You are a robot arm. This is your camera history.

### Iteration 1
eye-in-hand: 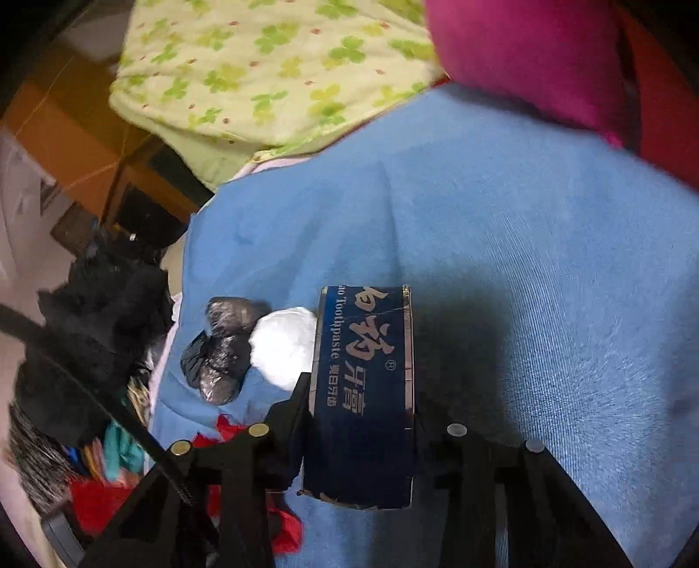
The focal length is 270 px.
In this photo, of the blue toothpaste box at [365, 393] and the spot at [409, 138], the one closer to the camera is the blue toothpaste box at [365, 393].
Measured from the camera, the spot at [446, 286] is 14.7cm away.

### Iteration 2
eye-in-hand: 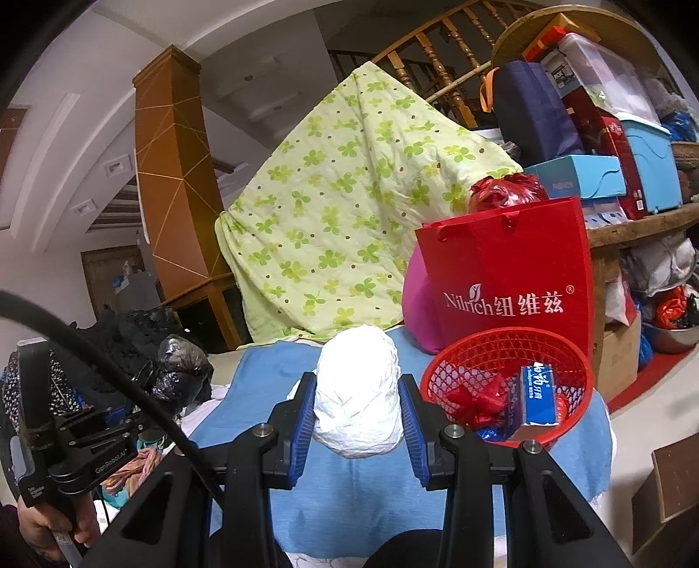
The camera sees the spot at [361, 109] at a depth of 107.9cm.
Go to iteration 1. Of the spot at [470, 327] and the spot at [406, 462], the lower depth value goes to the spot at [406, 462].
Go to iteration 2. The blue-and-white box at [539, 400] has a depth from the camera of 22.8cm.
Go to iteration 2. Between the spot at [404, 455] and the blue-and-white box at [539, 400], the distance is 24.5cm.
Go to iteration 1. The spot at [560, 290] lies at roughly 10.4cm from the camera.
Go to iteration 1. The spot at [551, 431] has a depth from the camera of 8.0cm.
